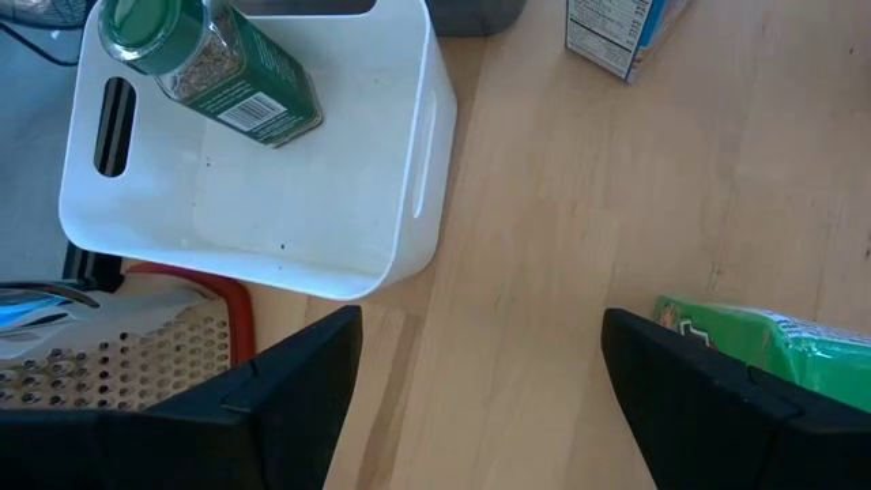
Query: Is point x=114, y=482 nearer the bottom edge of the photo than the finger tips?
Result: yes
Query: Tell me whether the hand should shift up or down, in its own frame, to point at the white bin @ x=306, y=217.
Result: down
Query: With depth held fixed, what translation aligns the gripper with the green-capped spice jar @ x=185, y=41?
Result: 11.9cm left; 7.5cm up
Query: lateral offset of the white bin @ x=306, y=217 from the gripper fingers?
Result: 9.5cm left
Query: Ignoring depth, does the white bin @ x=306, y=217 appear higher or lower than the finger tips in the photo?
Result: higher
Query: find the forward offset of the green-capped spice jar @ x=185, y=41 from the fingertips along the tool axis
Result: 10.8cm
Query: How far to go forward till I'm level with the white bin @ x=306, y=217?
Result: 17.3cm
